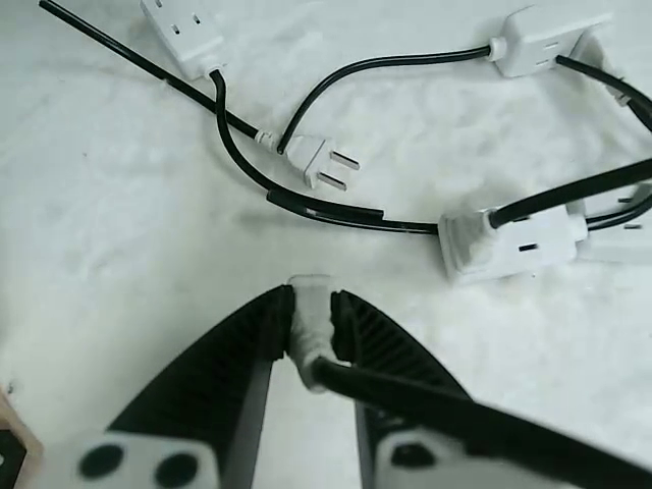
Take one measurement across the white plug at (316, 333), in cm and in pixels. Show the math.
Physical size ~ 1.2 cm
Endpoints: (290, 334), (332, 333)
Apparent size = sqrt((332 - 290)**2 + (334 - 333)**2) = 42 px
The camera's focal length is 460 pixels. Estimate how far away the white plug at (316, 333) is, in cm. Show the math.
Depth = focal length * physical size / apparent size = 460 * 1.2 / 42 = 13.1 cm
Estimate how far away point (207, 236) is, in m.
0.214
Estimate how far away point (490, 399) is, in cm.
18.4
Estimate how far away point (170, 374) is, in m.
0.097
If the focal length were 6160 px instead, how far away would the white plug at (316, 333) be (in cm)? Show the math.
Depth = focal length * physical size / apparent size = 6160 * 1.2 / 42 = 176.0 cm
